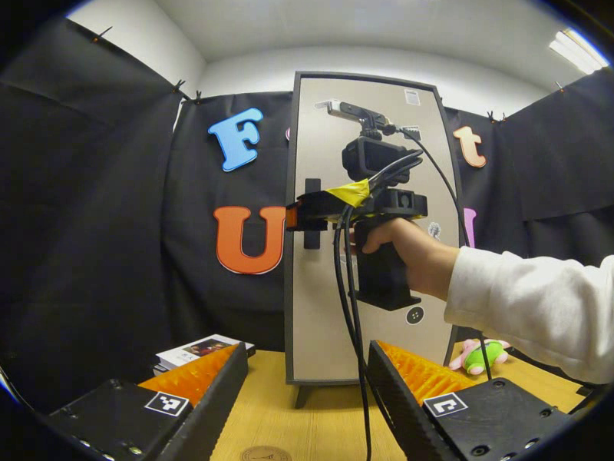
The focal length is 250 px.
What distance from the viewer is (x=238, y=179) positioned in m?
0.990

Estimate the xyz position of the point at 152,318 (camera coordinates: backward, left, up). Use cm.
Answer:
(-78.9, 62.8, -39.4)

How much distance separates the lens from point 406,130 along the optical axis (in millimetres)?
483

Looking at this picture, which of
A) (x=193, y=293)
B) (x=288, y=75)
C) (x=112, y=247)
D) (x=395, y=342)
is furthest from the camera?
(x=288, y=75)

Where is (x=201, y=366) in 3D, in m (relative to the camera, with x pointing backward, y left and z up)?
(-0.108, 0.060, -0.085)

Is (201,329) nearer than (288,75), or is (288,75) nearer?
(201,329)

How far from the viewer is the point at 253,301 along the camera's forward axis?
0.883 meters

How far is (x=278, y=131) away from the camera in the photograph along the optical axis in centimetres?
104.8

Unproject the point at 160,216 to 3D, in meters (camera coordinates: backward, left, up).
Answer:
(-0.916, 0.624, 0.073)

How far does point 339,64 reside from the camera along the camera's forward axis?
1.421 metres

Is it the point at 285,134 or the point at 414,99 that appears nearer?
the point at 414,99

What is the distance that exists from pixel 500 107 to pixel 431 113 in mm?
1393

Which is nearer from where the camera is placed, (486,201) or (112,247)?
(112,247)

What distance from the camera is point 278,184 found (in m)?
0.983

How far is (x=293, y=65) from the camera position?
1.455 meters

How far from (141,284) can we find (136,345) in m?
0.284

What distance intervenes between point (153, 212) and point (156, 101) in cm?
59.6

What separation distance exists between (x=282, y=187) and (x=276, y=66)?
1.317 m

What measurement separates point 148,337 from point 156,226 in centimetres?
52.1

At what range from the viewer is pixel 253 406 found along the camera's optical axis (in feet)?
1.485

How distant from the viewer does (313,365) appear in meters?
0.450

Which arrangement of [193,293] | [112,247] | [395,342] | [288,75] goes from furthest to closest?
1. [288,75]
2. [193,293]
3. [112,247]
4. [395,342]

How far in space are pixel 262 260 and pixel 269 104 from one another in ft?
2.846
